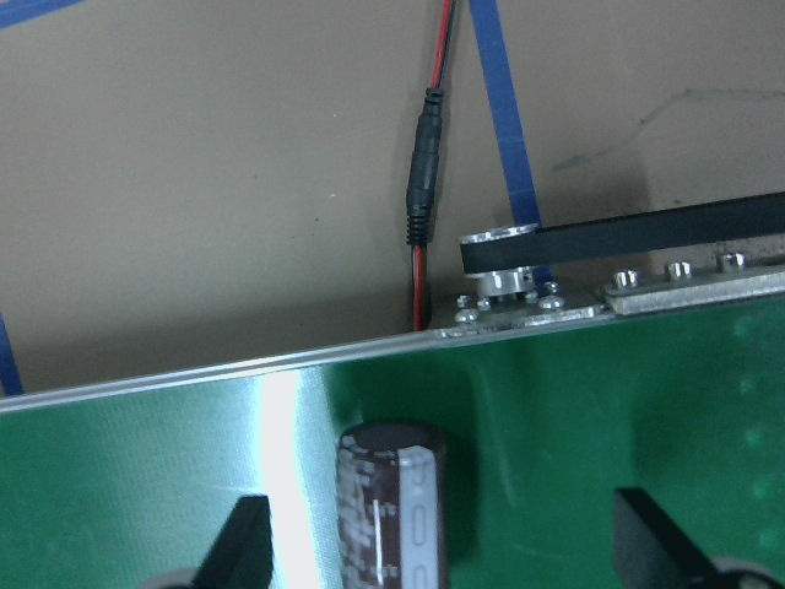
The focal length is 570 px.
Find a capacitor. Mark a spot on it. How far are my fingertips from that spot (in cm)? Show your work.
Where the fingertips would meet: pixel (438, 504), depth ≈ 16.0 cm
Capacitor: pixel (390, 460), depth ≈ 15.2 cm
Forward = object depth - fingertip depth = 15.2 - 16.0 = -0.8 cm
Right of the fingertips ≈ -1.3 cm
Down from the fingertips ≈ -1.4 cm
Distance = √(forward² + right² + down²) = √((-0.8)² + (-1.3)² + (-1.4)²) = 2.1 cm
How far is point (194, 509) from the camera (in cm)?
18.4
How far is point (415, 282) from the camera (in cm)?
22.6
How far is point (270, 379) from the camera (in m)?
0.17
